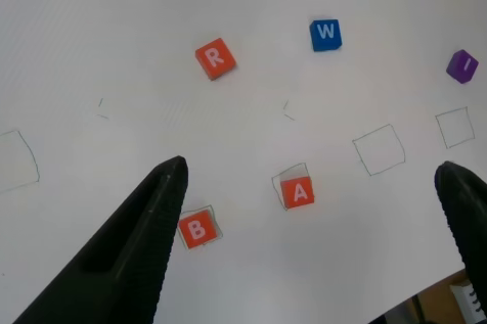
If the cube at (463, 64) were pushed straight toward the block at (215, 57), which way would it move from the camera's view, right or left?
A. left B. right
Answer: A. left
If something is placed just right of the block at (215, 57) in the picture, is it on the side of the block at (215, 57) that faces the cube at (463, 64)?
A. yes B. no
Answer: A. yes
